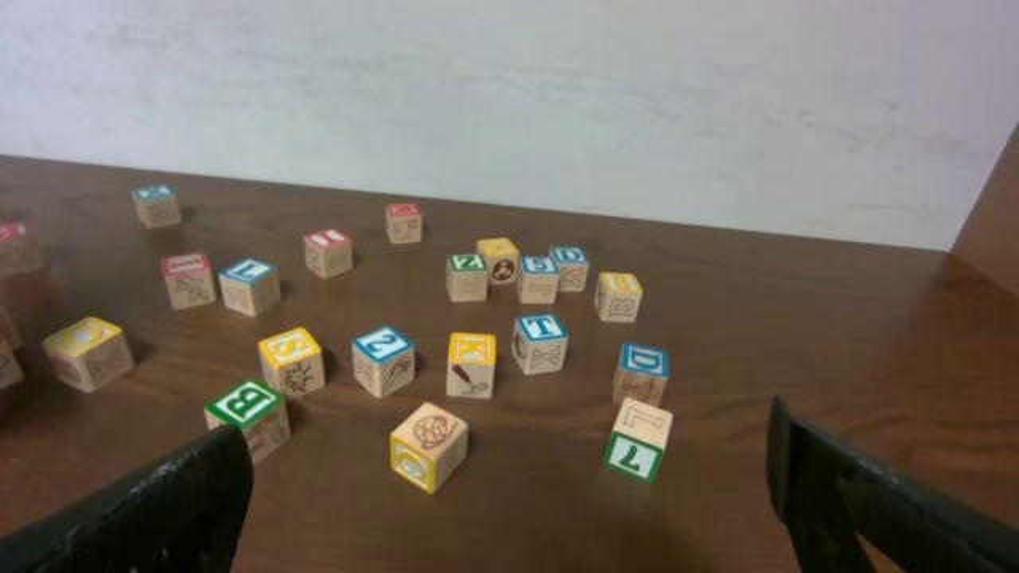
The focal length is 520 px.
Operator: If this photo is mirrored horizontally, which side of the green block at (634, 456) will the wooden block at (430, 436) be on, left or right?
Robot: right
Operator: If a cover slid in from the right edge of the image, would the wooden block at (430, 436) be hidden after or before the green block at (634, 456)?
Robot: after
